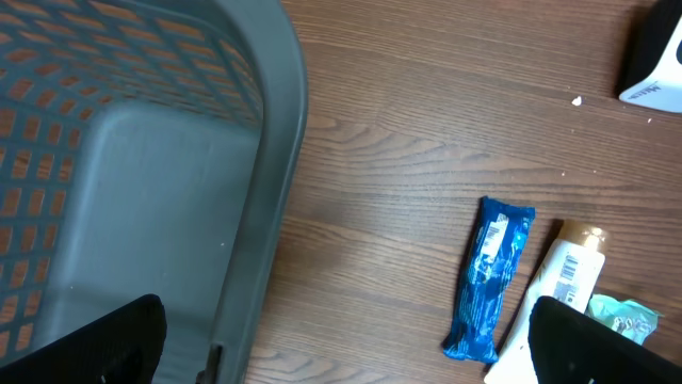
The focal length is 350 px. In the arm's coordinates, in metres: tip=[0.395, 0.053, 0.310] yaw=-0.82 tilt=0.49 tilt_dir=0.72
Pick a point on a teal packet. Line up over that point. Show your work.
Teal packet: at (626, 316)
Spot straight below the gripper: (337, 229)
Offset right in the image ≈ 0.314 m
Offset up in the image ≈ -0.087 m
Image right, in the arm's axes = (cos(yaw), sin(yaw)) = (cos(-0.82), sin(-0.82)) = (0.682, -0.731)
Image up, in the arm's axes = (-sin(yaw), cos(yaw)) = (0.731, 0.682)
Move = offset right * image right + offset up * image up = 0.314 * (0.682, -0.731) + (-0.087) * (0.731, 0.682) = (0.151, -0.289) m
New position = tip + move = (0.395, 0.053) + (0.151, -0.289) = (0.546, -0.236) m
Length of the move = sqrt(0.151^2 + (-0.289)^2) = 0.326 m
Lined up before the move (within 0.02 m)? 0.326 >= 0.02, so no
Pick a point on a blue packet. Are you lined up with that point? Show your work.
Blue packet: at (505, 222)
Spot straight below the gripper: (337, 229)
Offset right in the image ≈ 0.188 m
Offset up in the image ≈ 0.012 m
Image right, in the arm's axes = (cos(yaw), sin(yaw)) = (cos(-0.82), sin(-0.82)) = (0.682, -0.731)
Image up, in the arm's axes = (-sin(yaw), cos(yaw)) = (0.731, 0.682)
Move = offset right * image right + offset up * image up = 0.188 * (0.682, -0.731) + 0.012 * (0.731, 0.682) = (0.137, -0.129) m
New position = tip + move = (0.395, 0.053) + (0.137, -0.129) = (0.532, -0.076) m
Length of the move = sqrt(0.137^2 + (-0.129)^2) = 0.188 m
Lined up (within 0.02 m)? 0.188 >= 0.02, so no
